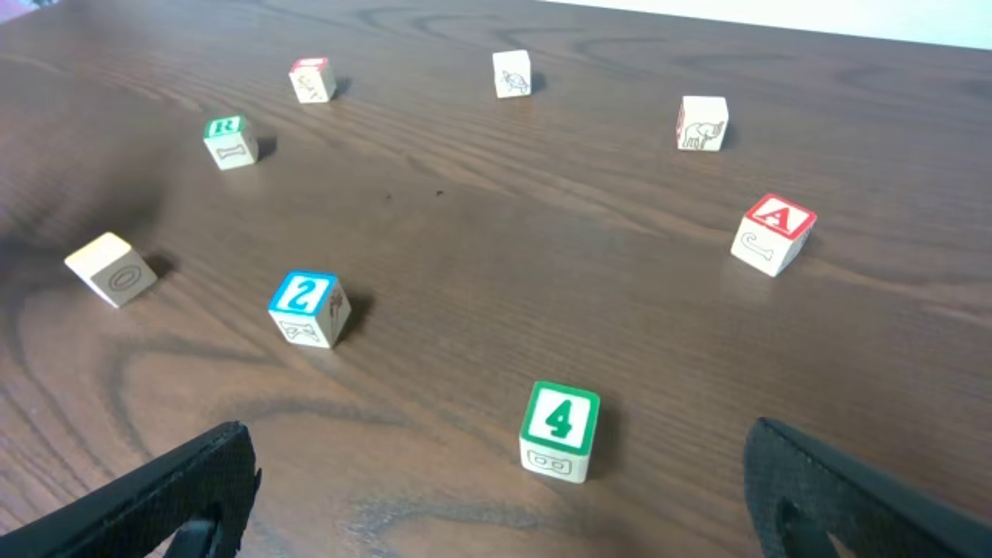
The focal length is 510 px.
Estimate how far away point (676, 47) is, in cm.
49.1
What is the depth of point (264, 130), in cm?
44.8
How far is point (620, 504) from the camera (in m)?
0.217
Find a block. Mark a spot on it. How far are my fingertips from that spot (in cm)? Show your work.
Where the fingertips would meet: pixel (490, 461), depth: about 9.5 cm
Block: pixel (563, 409), depth: about 21.7 cm
Forward = object depth - fingertip depth = 21.7 - 9.5 = 12.2 cm
Right of the fingertips: about 3.1 cm
Down from the fingertips: about 2.2 cm
Distance = sqrt(forward^2 + right^2 + down^2) = sqrt(12.2^2 + 3.1^2 + 2.2^2) = 12.8 cm
